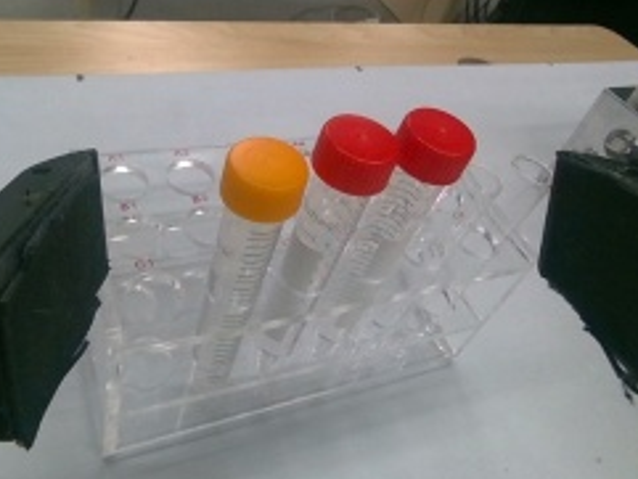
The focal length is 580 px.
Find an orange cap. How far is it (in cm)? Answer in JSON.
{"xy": [266, 165], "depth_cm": 13.9}
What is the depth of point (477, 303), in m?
0.285
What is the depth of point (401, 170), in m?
0.158
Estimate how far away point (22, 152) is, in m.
0.296
